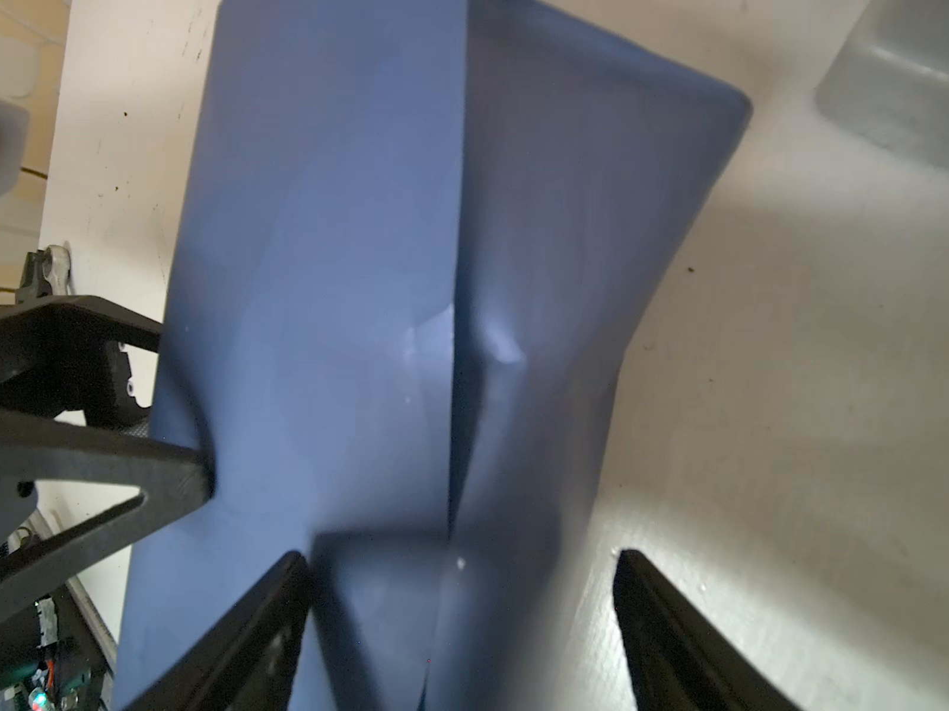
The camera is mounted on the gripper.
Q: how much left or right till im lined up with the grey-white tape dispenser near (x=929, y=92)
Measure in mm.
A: 100 mm right, approximately.
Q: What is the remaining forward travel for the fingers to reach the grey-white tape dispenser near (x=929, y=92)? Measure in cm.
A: It's 3.8 cm.
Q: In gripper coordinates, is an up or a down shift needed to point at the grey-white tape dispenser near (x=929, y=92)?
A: The gripper should go up.
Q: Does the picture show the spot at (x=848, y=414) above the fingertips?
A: Yes.
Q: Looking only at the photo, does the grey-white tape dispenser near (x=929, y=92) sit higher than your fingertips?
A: Yes.
